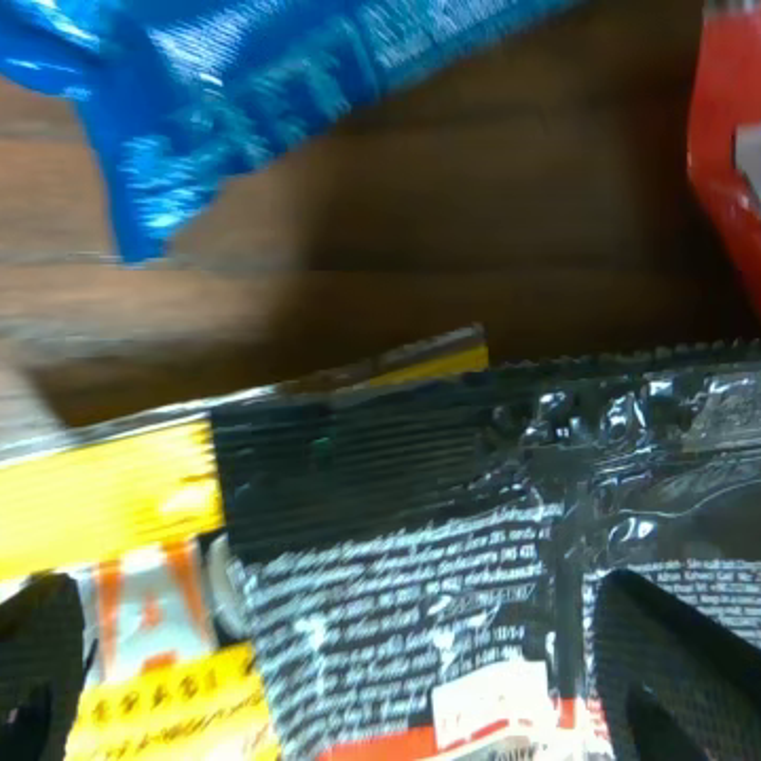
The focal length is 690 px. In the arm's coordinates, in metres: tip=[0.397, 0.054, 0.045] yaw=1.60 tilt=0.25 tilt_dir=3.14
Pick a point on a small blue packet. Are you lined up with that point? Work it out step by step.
Small blue packet: pixel (206, 83)
Where the gripper would land: (328, 586)
Error right in the picture ≈ -0.019 m
Error up in the picture ≈ 0.077 m
Picture right, in the arm's axes = (cos(yaw), sin(yaw)) = (cos(1.60), sin(1.60)) = (-0.029, 1.000)
Picture up, in the arm's axes = (-sin(yaw), cos(yaw)) = (-1.000, -0.029)
Move = error right × picture right + error up × picture up = -0.019 × (-0.029, 1.000) + 0.077 × (-1.000, -0.029) = (-0.076, -0.021) m
Goal = tip + move = (0.397, 0.054) + (-0.076, -0.021) = (0.321, 0.033) m
Length of the move = √((-0.076)² + (-0.021)²) = 0.079 m
Lined up (within 0.02 m)? 0.079 ≥ 0.02, so no
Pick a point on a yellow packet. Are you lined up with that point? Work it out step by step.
Yellow packet: pixel (85, 504)
Where the gripper would land: (328, 586)
Error right in the picture ≈ -0.044 m
Error up in the picture ≈ 0.006 m
Picture right, in the arm's axes = (cos(yaw), sin(yaw)) = (cos(1.60), sin(1.60)) = (-0.029, 1.000)
Picture up, in the arm's axes = (-sin(yaw), cos(yaw)) = (-1.000, -0.029)
Move = error right × picture right + error up × picture up = -0.044 × (-0.029, 1.000) + 0.006 × (-1.000, -0.029) = (-0.005, -0.044) m
Goal = tip + move = (0.397, 0.054) + (-0.005, -0.044) = (0.392, 0.010) m
Length of the move = √((-0.005)² + (-0.044)²) = 0.044 m
Lined up (within 0.02 m)? 0.044 ≥ 0.02, so no
